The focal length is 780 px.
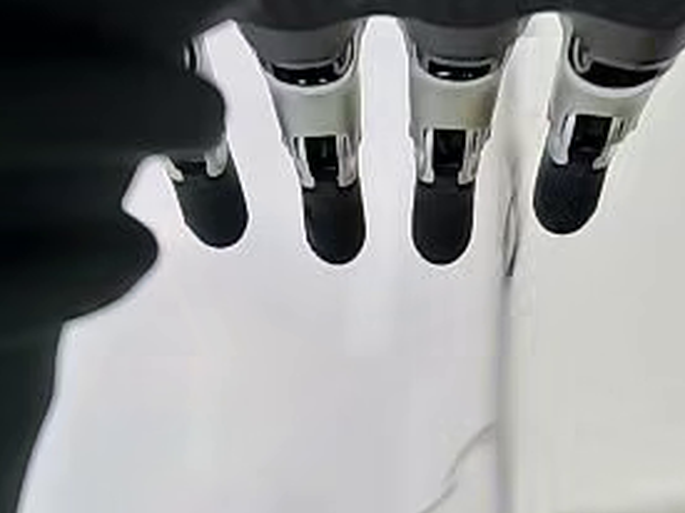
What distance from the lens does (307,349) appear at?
0.57 meters

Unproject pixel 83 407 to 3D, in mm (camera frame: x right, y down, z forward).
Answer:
(-178, 104, 539)

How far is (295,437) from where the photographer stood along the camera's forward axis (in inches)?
21.61

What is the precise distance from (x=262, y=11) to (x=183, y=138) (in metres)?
0.04

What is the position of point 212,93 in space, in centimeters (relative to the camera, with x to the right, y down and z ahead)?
(-1.2, -1.4, 7.5)

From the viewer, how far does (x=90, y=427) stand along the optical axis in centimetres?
53.5

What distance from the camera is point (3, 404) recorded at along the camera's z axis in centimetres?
6.2

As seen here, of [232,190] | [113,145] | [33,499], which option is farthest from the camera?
[33,499]

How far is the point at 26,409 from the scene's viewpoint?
0.215ft

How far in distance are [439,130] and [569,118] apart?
2.4 centimetres

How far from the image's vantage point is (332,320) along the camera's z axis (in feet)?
1.91

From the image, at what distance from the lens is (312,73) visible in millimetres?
130

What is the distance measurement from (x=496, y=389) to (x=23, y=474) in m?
0.53

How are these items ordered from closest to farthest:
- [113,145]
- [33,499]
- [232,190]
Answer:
[113,145] < [232,190] < [33,499]

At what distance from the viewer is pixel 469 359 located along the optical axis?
58.3 cm

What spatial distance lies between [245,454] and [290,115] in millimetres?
432

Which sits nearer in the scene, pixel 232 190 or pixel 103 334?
pixel 232 190

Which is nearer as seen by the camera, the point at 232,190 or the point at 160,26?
the point at 160,26

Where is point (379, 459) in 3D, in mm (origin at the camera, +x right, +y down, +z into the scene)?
(26, 147, 551)

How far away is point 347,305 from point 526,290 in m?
0.13

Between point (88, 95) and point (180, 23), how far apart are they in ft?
0.03

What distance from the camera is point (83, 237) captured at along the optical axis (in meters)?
0.06
